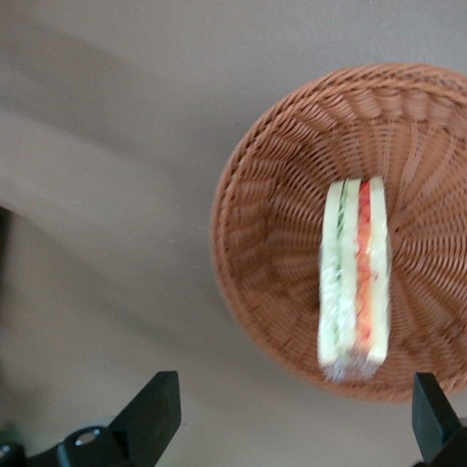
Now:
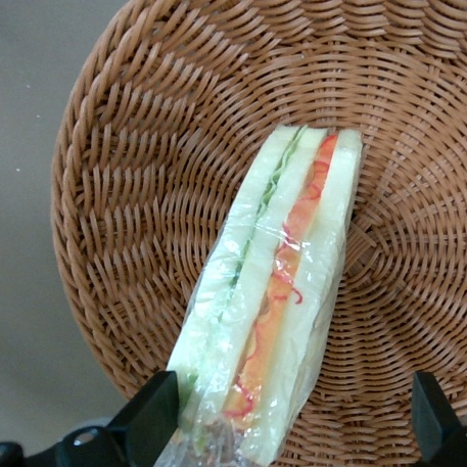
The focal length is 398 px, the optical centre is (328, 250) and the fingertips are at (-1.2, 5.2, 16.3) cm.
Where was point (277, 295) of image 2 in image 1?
[364, 278]
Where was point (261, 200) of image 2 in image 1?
[337, 231]
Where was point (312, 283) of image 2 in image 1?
[380, 268]
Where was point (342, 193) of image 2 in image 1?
[382, 215]
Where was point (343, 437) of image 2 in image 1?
[411, 359]
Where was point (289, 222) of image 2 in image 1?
[357, 238]
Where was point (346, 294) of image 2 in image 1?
[392, 271]
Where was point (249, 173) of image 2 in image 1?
[325, 217]
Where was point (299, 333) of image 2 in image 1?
[381, 295]
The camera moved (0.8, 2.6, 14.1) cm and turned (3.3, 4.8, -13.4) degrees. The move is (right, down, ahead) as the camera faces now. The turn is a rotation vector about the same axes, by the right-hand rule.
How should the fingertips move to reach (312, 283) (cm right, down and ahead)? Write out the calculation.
Same point in image 1: (380, 268)
Lens distortion: small, but the parallax is too slight for a reliable depth
Depth: about 15.3 cm
Right of the camera = (x - centre x) * depth / focal length = (312 - 328) * 15.3 / 398 = -0.6 cm
Down from the camera = (y - centre y) * depth / focal length = (283 - 250) * 15.3 / 398 = 1.3 cm
From the fingertips = (right, down, depth) - fingertips = (-0.6, 1.3, 15.3) - (-1.2, 5.2, 16.3) = (0.6, -3.9, -1.0) cm
Would the fingertips close on that exact spot? no
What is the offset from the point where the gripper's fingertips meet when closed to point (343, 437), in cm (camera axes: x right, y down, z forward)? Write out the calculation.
Same point in image 1: (411, 359)
Lens distortion: small
With the camera's turn undone = (411, 359) rotated by (-3.3, -4.8, 13.4) degrees = (348, 395)
Parallax in y = 395 - 437 = -42 px
Pixels from centre = 395 - 250 = 145 px
Depth = (focal length * move down - pixels from centre * move ahead) / parallax = (398 * 2.6 - 145 * 14.1) / (-42) = (1034.8 - 2044.5) / (-42) = -1009.7 / (-42) = 24.0 cm
Right of the camera = (x - centre x) * depth / focal length = (343 - 328) * 24.0 / 398 = 0.9 cm
Down from the camera = (y - centre y) * depth / focal length = (437 - 250) * 24.0 / 398 = 11.3 cm
From the fingertips = (right, down, depth) - fingertips = (0.9, 11.3, 24.0) - (-1.2, 5.2, 16.3) = (2.1, 6.1, 7.7) cm
Would the fingertips close on that exact spot? no
